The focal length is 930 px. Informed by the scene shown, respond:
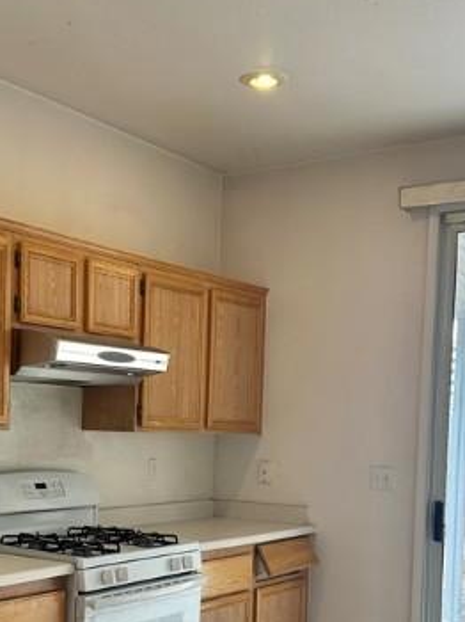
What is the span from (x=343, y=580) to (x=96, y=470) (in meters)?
1.40

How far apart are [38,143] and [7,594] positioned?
1988 mm

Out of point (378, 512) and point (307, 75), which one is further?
point (378, 512)

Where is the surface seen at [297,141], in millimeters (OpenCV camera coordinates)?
(300, -790, 4649)

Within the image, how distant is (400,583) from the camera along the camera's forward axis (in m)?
4.44

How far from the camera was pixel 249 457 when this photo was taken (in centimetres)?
501

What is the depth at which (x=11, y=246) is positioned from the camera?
3437 millimetres

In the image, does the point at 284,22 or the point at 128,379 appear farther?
the point at 128,379

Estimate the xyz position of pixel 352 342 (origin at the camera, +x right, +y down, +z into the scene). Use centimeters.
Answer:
(60, 17, 476)

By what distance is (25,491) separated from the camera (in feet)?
12.2

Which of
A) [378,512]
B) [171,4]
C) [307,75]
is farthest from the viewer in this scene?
[378,512]

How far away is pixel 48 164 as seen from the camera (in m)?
4.08

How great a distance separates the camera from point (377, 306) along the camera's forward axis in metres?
4.71

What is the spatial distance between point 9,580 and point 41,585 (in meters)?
0.18

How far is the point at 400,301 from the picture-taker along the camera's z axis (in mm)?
4644

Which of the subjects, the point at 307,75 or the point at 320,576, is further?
the point at 320,576

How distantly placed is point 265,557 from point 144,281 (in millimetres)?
1396

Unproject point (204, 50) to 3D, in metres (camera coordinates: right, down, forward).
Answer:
(-0.11, -0.93, 3.56)

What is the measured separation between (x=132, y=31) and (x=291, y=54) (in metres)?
0.60

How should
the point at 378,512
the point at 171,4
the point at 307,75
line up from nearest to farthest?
1. the point at 171,4
2. the point at 307,75
3. the point at 378,512

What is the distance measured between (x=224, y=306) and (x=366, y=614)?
1691mm

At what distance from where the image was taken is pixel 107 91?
13.0 ft

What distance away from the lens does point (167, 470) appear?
4750mm
